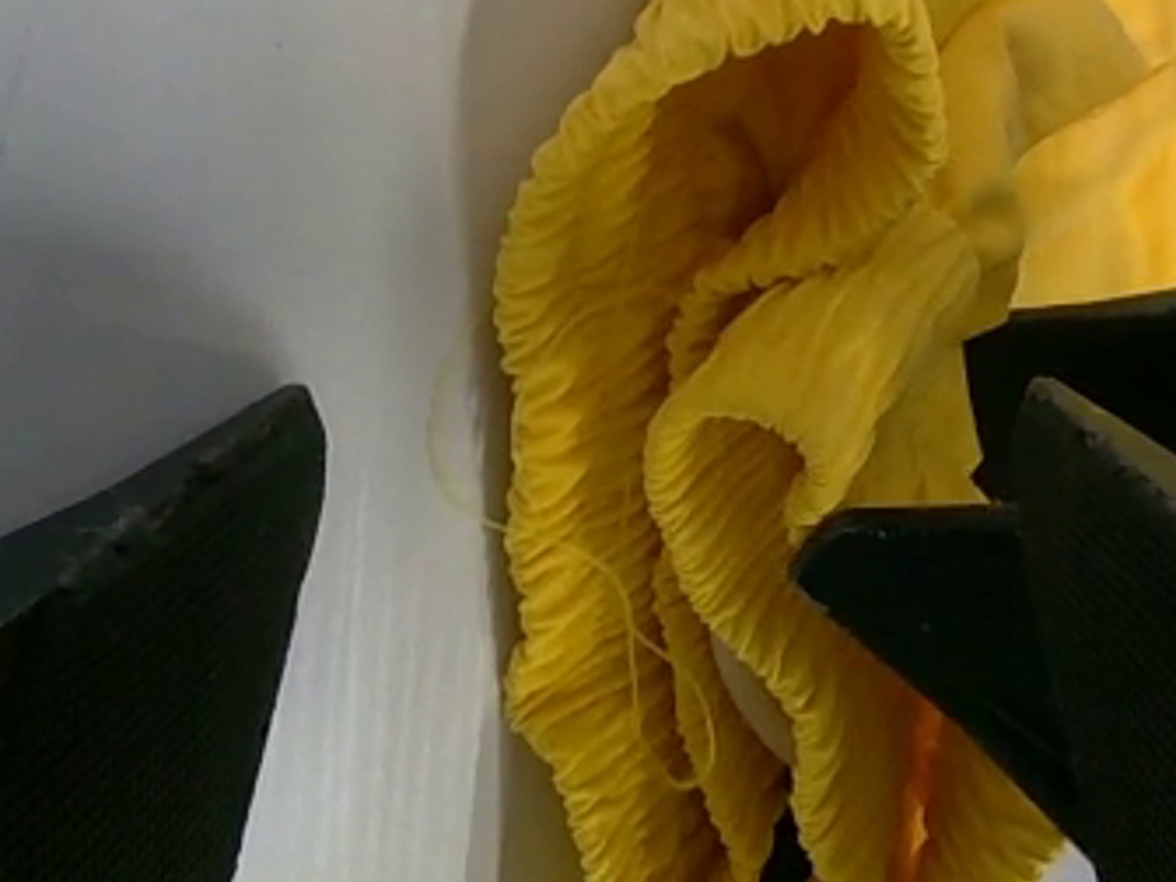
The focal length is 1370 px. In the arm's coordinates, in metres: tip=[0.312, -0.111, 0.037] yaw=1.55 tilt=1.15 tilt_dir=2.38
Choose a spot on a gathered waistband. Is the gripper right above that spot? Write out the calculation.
Gathered waistband: pixel (698, 425)
Where the gripper would land: (422, 382)
Offset right in the image ≈ 0.018 m
Offset up in the image ≈ -0.006 m
Image right, in the arm's axes = (cos(yaw), sin(yaw)) = (cos(1.55), sin(1.55)) = (0.021, 1.000)
Image up, in the arm's axes = (-sin(yaw), cos(yaw)) = (-1.000, 0.021)
Move = offset right × image right + offset up × image up = 0.018 × (0.021, 1.000) + (-0.006) × (-1.000, 0.021) = (0.006, 0.018) m
New position = tip + move = (0.312, -0.111) + (0.006, 0.018) = (0.318, -0.093) m
Distance to move = √(0.006² + 0.018²) = 0.019 m
Lined up (within 0.02 m)? 0.019 < 0.02, so yes
